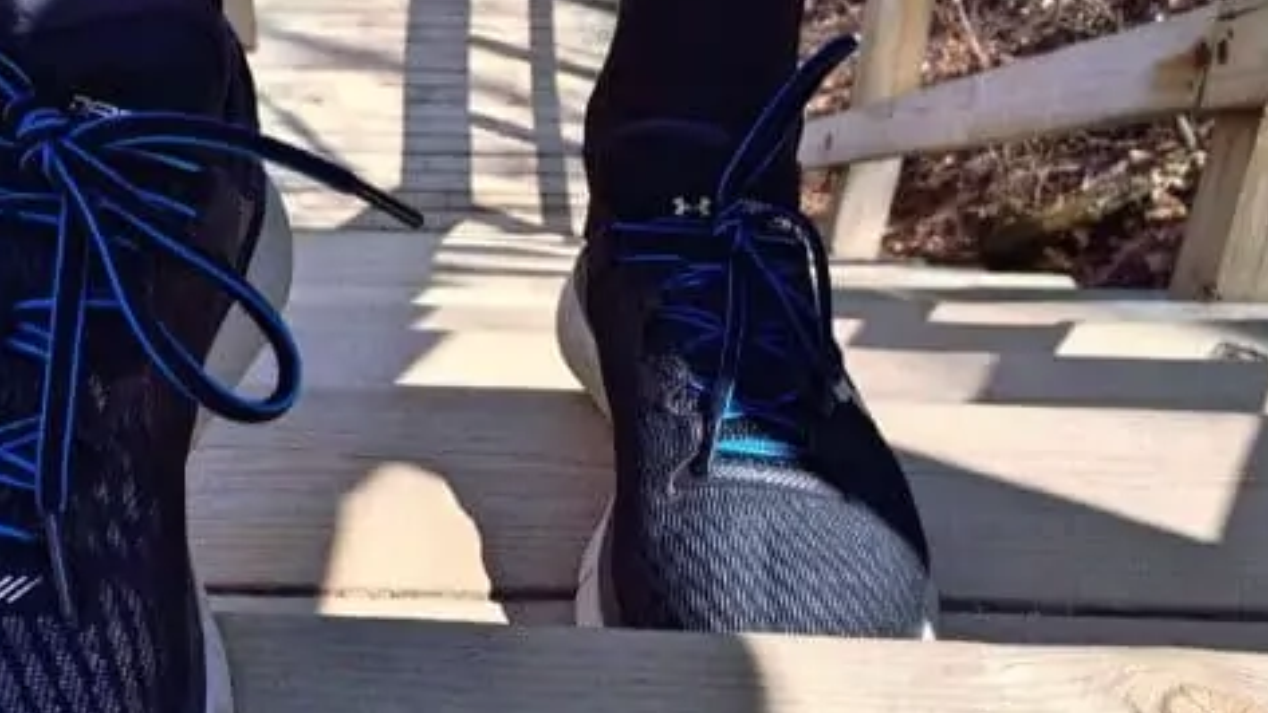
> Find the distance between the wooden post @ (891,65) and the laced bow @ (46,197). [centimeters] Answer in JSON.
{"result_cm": 113.0}
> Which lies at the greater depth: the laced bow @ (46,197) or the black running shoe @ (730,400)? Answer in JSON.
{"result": "black running shoe"}
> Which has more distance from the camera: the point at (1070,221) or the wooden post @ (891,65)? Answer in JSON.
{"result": "point at (1070,221)"}
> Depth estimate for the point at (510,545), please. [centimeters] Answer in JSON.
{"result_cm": 62.6}
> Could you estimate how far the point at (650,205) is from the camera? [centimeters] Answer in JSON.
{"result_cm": 61.2}
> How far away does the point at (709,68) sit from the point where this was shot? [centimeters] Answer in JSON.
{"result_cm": 59.4}
